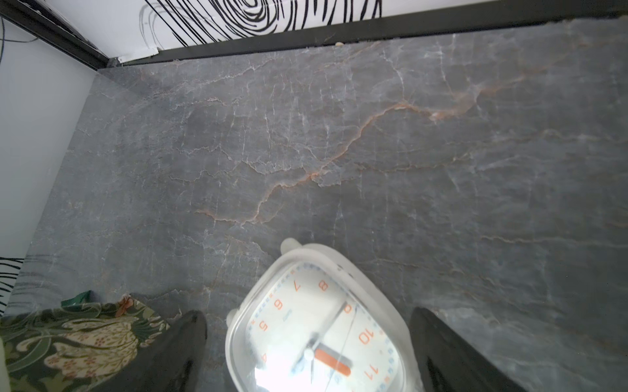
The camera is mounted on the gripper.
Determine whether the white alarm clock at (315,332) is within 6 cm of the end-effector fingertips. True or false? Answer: true
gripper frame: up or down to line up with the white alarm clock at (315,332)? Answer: down
